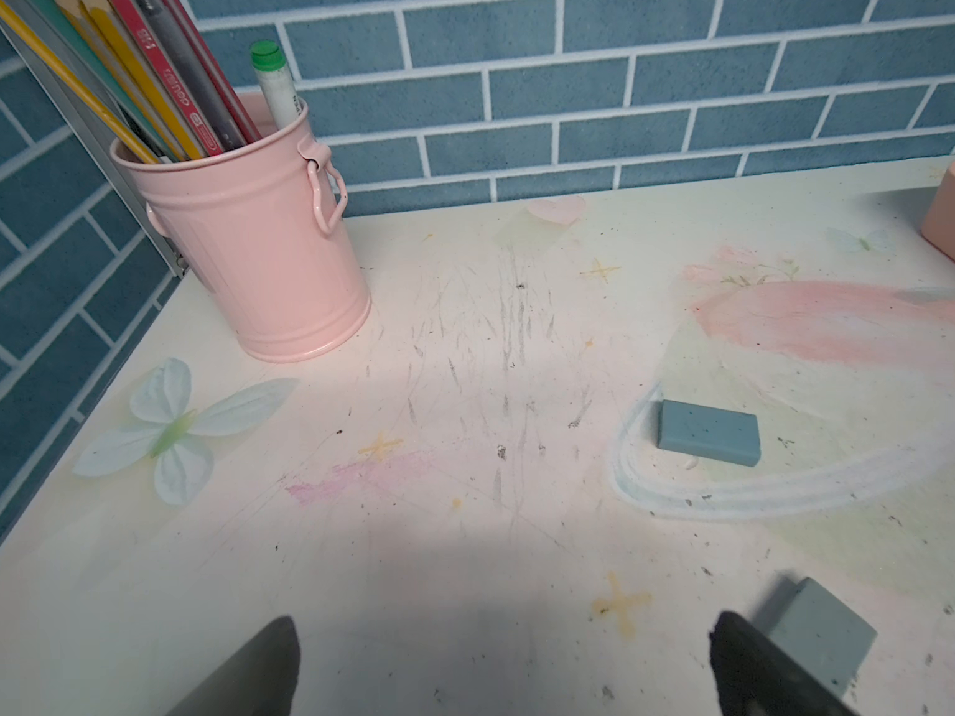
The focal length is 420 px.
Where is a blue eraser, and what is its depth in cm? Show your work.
Position in the image: (706, 432)
Opposite edges: (706, 457), (715, 408)
Size in the image = sqrt((715 - 706)^2 + (457 - 408)^2) = 50 px
Actual size: about 2.6 cm
Depth = focal length * actual size / size in the image = 420 * 2.6 / 50 = 21.8 cm
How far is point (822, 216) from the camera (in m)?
0.339
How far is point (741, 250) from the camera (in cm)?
31.8
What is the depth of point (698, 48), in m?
0.353
